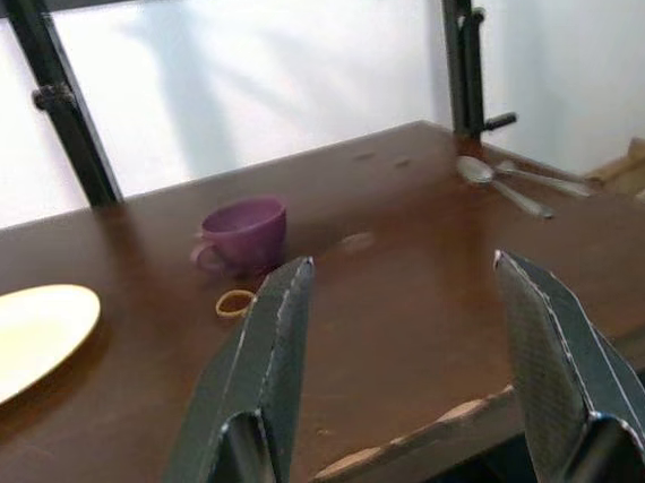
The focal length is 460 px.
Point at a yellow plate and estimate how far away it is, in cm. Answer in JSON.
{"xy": [71, 307], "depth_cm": 43.1}
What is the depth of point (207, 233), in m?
0.44
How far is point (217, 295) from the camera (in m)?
0.44
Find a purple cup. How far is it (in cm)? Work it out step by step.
Pixel: (242, 234)
Endpoints: (200, 235), (284, 235)
Apparent size = 284 - 200 = 84 px
Physical size ~ 8.0 cm
Distance from the camera = focal length * physical size / apparent size = 460 * 8.0 / 84 = 43.8 cm
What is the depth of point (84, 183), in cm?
80.0
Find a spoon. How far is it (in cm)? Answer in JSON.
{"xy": [471, 166], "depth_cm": 64.0}
